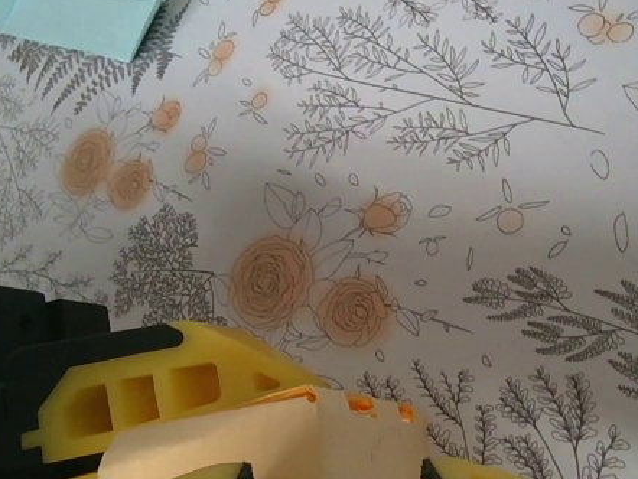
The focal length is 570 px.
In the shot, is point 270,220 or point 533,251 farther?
point 270,220

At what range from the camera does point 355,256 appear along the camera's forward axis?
21.8 cm

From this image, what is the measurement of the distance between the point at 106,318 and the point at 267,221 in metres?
0.081

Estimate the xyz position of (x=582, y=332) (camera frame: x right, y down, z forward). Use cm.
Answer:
(8.2, 2.9, 17.2)

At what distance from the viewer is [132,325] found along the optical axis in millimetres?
262

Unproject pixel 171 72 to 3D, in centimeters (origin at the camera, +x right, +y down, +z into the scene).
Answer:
(-7.8, -8.8, 30.5)

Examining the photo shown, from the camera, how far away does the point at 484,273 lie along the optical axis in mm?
192

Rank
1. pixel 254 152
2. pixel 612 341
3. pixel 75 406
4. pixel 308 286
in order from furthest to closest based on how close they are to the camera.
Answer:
pixel 254 152, pixel 308 286, pixel 612 341, pixel 75 406

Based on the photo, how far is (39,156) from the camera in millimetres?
338

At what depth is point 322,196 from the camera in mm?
234

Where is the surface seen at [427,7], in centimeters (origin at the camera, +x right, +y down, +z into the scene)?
(4.6, -9.6, 23.9)

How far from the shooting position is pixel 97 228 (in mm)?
294

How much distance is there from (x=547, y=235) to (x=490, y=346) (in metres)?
0.042

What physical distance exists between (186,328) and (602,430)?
0.124m

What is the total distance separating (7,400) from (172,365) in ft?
0.117

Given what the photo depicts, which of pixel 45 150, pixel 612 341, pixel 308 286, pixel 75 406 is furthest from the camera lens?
pixel 45 150

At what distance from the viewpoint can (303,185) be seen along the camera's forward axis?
0.788 feet

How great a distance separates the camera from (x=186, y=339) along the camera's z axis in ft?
0.420

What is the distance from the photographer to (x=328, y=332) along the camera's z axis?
0.700 ft

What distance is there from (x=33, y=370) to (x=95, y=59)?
0.871 ft

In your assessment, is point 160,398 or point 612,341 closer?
point 160,398

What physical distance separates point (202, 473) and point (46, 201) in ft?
0.925

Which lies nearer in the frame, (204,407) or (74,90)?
(204,407)
